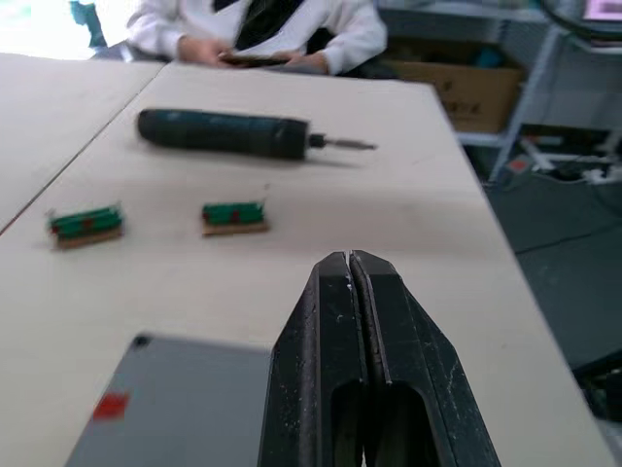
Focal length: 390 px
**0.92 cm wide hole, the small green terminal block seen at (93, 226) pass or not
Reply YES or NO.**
NO.

